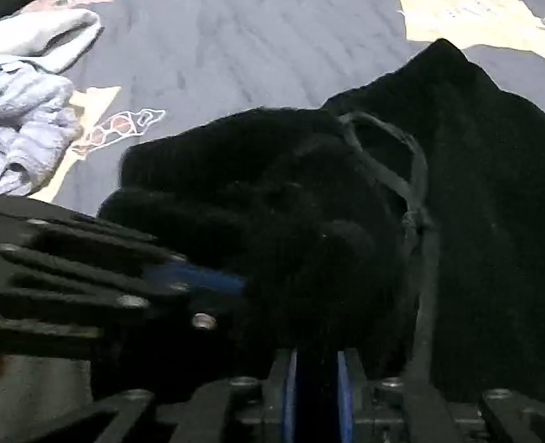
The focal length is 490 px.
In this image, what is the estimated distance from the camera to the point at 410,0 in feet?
1.904

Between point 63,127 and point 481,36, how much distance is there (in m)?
0.461

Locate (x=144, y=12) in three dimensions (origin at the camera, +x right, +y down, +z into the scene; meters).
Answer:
(-0.188, -0.301, 0.649)

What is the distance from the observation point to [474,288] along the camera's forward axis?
241mm

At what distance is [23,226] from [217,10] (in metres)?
0.506

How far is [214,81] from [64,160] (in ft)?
0.542

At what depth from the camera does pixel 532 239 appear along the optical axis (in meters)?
0.249

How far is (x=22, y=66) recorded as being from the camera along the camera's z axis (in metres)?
0.464

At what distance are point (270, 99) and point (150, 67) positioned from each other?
0.566 feet

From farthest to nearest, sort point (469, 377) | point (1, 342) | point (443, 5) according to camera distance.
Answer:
point (443, 5) → point (469, 377) → point (1, 342)

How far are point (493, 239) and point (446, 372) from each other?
85mm

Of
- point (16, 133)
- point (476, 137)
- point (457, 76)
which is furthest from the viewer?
point (16, 133)

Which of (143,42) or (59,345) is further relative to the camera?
(143,42)

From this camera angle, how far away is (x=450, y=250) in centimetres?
25.9

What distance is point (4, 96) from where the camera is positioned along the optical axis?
1.450ft

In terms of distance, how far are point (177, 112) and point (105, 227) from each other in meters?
0.263

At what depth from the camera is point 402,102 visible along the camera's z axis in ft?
1.159

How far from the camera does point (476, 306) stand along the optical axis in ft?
0.769

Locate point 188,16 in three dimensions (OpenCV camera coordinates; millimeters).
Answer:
(-115, -271, 609)

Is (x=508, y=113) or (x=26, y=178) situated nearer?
(x=508, y=113)

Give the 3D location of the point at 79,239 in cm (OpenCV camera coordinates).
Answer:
(-7.9, 0.7, 19.1)

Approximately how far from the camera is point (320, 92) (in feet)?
1.440

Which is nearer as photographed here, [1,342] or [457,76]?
[1,342]
